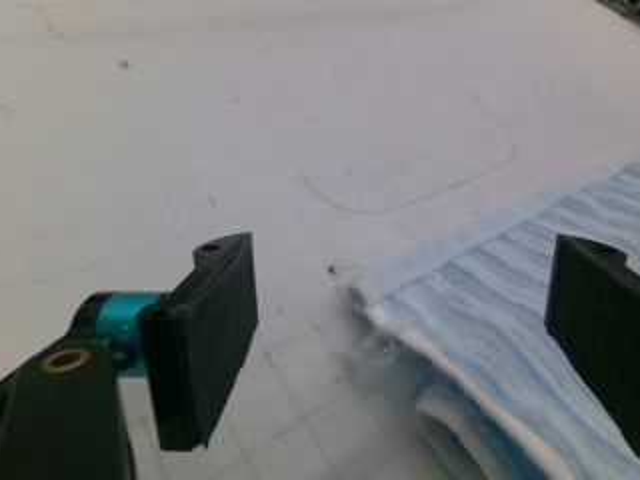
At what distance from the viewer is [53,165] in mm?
180

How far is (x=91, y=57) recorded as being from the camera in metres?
0.228

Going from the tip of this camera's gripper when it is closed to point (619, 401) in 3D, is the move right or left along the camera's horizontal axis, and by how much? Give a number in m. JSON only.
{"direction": "right", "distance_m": 0.033}

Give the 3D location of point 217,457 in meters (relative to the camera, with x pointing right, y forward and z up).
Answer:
(-0.029, 0.125, -0.061)

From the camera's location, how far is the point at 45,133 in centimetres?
19.0

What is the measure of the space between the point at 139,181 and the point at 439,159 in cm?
14.7

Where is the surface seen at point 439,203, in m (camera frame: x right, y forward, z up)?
(0.059, 0.209, 0.018)

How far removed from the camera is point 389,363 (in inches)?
5.96

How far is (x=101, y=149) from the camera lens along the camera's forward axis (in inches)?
7.50

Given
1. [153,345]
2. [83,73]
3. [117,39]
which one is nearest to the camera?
[153,345]

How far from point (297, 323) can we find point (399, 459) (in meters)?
0.055

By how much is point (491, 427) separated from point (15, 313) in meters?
0.153

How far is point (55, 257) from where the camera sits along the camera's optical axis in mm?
155

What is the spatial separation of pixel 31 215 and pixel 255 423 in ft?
0.360

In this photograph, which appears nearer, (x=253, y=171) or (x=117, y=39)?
(x=253, y=171)

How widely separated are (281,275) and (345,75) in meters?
0.153

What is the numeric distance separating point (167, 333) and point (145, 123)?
16.3cm

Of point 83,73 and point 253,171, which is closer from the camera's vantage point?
point 253,171

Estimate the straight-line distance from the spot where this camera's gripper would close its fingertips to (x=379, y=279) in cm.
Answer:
6.2

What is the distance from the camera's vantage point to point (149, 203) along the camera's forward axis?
6.96 inches

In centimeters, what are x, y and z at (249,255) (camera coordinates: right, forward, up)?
(-1.6, 10.0, -0.3)

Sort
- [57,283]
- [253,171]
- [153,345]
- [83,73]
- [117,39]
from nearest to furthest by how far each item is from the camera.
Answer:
[153,345] < [57,283] < [253,171] < [83,73] < [117,39]

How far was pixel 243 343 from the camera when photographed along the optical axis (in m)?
0.094

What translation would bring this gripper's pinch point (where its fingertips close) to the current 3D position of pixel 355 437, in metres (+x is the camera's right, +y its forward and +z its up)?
(-0.009, 0.022, -0.054)

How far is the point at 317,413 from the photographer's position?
5.39 inches

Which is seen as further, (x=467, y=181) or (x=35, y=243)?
(x=467, y=181)

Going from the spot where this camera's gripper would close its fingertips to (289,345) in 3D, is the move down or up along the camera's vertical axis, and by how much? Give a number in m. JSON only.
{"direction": "down", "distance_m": 0.028}
